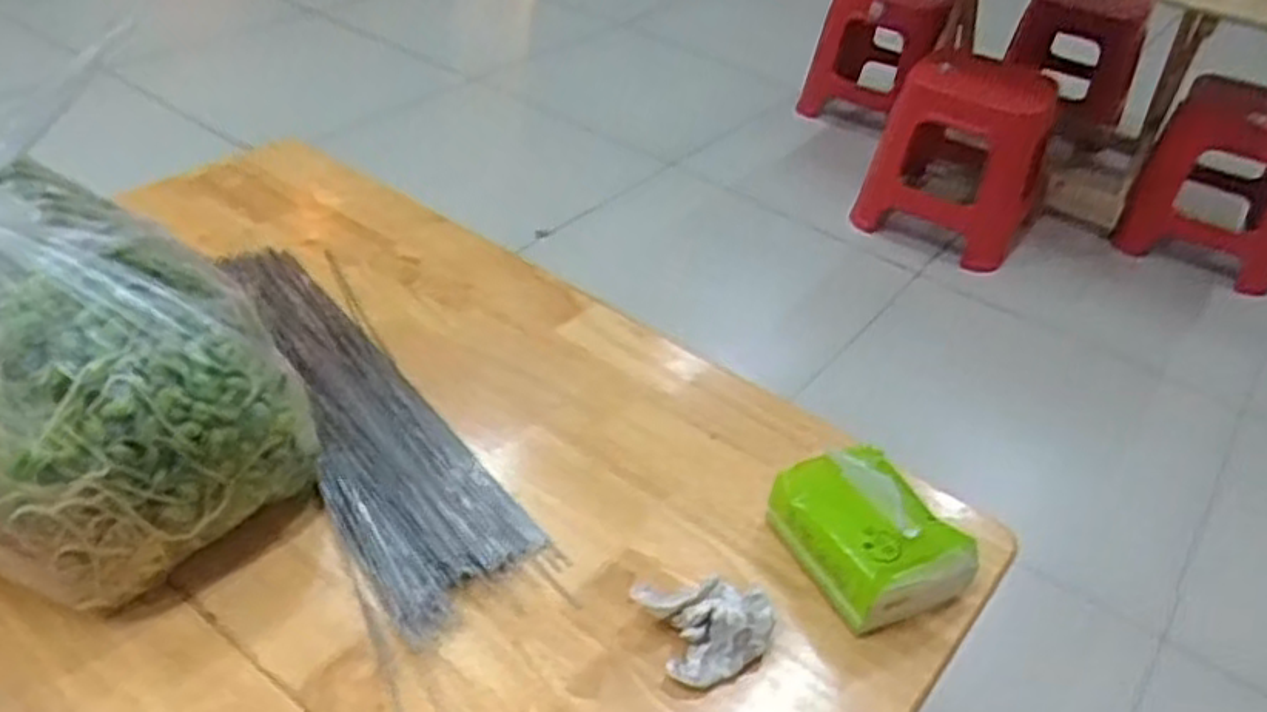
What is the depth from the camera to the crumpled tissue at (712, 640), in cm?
55.8
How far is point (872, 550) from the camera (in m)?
0.572
